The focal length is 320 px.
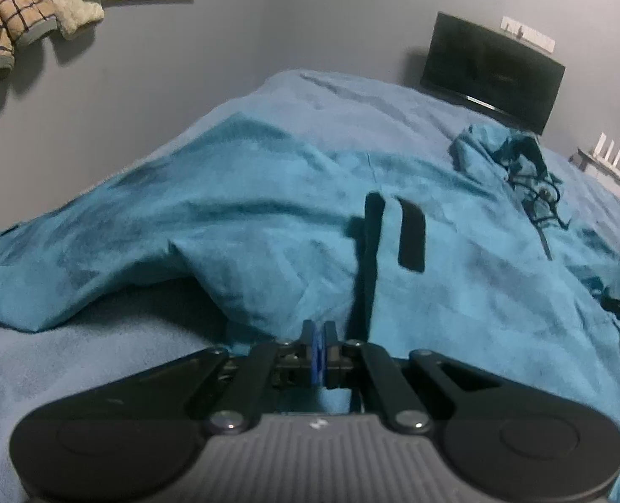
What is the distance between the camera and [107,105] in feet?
3.682

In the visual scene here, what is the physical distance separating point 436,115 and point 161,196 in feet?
2.454

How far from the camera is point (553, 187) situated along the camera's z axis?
19.64 inches

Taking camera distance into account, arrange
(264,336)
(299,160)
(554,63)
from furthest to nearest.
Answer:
(554,63), (299,160), (264,336)

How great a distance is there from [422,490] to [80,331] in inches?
8.25

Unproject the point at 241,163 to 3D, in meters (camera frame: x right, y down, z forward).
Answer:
(-0.067, -0.086, 0.298)

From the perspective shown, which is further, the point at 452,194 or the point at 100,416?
the point at 452,194

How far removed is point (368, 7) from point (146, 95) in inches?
57.88

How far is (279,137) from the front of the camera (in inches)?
12.98

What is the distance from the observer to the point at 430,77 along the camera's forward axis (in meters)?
1.561

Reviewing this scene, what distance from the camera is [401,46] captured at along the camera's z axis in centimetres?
168.3

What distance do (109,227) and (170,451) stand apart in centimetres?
23.7

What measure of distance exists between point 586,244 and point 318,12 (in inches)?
83.81

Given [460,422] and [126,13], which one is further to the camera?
[126,13]

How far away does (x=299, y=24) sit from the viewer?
5.939 ft

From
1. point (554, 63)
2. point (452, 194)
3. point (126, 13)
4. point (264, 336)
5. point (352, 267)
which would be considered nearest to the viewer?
point (264, 336)

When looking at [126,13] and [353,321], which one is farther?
[126,13]

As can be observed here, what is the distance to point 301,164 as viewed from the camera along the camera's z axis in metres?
0.304

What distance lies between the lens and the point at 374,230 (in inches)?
9.69

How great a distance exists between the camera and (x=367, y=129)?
0.546m

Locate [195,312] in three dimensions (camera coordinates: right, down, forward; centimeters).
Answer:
(-7.1, 3.8, 18.7)

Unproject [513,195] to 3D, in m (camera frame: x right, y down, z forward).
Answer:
(0.328, -0.092, 0.433)

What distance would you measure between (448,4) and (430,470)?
2.246m
